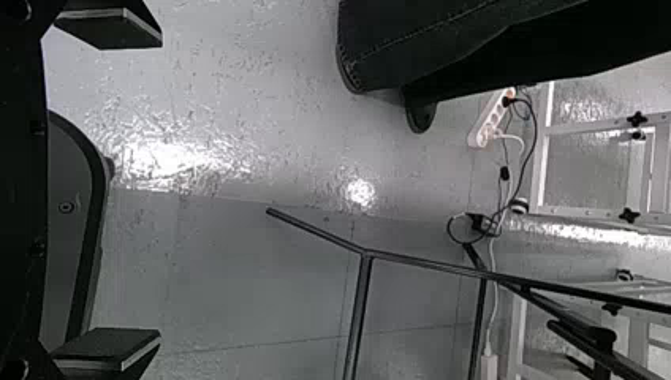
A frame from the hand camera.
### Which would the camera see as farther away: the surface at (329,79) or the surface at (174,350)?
The surface at (329,79).

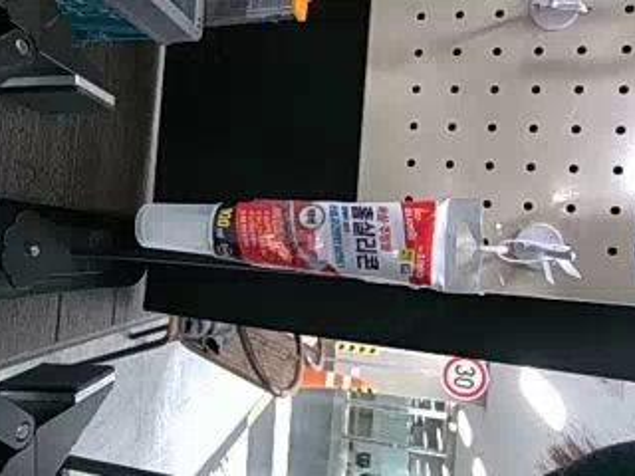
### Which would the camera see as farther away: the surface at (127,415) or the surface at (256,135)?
The surface at (127,415).

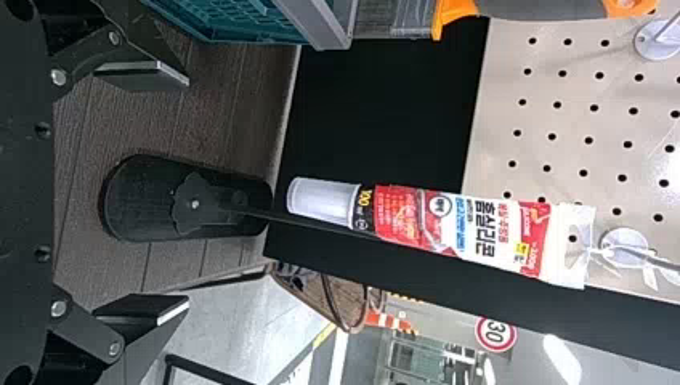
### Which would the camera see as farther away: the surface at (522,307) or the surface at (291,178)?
The surface at (291,178).

